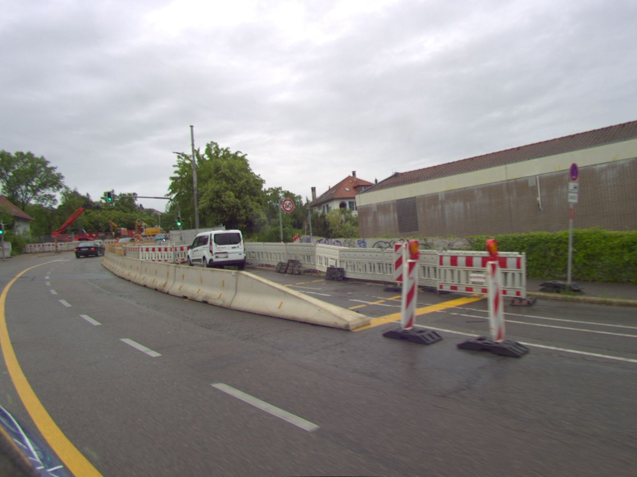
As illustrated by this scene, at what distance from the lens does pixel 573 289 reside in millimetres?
8472

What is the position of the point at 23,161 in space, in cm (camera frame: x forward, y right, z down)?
(7407, -5296, -1343)

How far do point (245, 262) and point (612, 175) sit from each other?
16.9m

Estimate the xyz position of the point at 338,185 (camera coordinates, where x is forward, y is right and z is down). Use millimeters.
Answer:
(72540, 3728, -9527)

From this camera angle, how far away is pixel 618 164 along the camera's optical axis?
1692 cm

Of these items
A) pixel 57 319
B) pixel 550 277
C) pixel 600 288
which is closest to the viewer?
pixel 57 319

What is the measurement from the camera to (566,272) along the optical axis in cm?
1052

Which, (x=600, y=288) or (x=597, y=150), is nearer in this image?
(x=600, y=288)

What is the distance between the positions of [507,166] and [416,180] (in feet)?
22.4

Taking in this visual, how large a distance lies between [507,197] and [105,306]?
18687mm

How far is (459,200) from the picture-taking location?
22212 millimetres

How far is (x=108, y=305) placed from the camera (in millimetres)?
10359

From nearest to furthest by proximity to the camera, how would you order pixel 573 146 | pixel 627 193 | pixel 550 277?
pixel 550 277 < pixel 627 193 < pixel 573 146

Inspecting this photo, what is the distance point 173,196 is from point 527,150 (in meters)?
39.7

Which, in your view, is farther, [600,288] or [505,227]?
[505,227]

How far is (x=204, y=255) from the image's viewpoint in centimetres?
1813

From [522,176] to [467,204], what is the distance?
10.4 feet

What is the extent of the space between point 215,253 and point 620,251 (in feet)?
47.7

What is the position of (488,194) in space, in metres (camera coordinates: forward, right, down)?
(21.04, 9.20, -2.33)

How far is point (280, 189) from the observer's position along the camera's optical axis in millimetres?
71356

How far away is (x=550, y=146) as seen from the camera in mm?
21916

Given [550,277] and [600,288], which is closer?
[600,288]

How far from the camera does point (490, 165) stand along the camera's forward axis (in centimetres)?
2265
